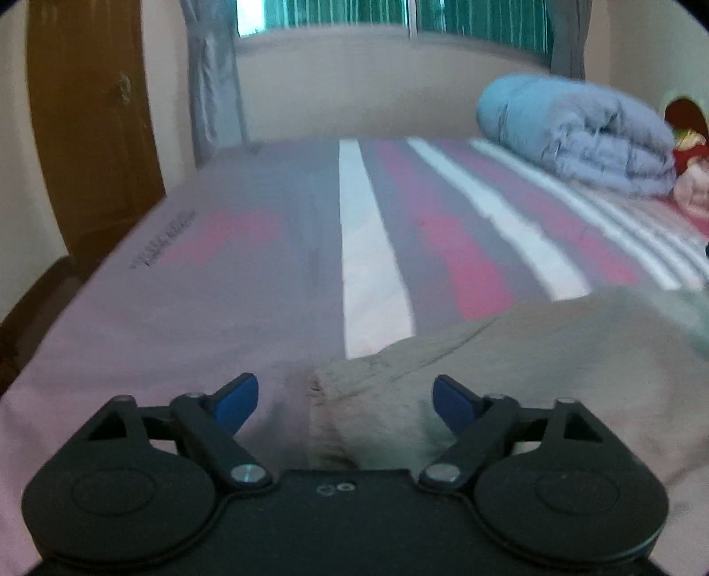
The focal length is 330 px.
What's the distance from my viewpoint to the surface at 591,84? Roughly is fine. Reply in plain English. Looks like 53 centimetres.
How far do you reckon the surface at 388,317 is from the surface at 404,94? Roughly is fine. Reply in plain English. About 133 centimetres.
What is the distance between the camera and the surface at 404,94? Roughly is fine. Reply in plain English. Depth: 121 centimetres.
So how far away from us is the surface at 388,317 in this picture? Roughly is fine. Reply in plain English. The depth is 27 centimetres.
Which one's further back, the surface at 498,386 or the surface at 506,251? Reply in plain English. The farther one is the surface at 506,251.
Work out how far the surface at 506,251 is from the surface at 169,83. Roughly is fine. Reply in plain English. I get 146 centimetres.
